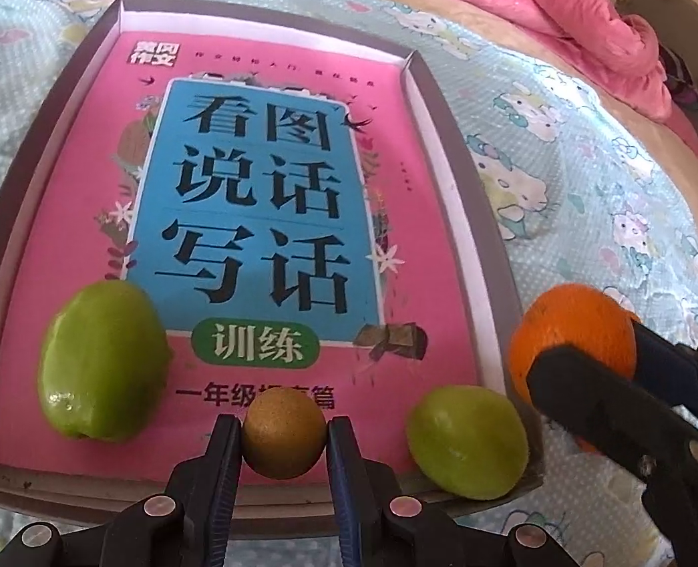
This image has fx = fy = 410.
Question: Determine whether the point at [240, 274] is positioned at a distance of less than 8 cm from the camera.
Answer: No

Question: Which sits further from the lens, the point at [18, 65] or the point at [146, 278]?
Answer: The point at [18, 65] is deeper.

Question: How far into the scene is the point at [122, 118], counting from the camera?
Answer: Maybe 18.5 cm.

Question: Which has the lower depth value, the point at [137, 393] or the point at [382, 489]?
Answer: The point at [382, 489] is nearer the lens.

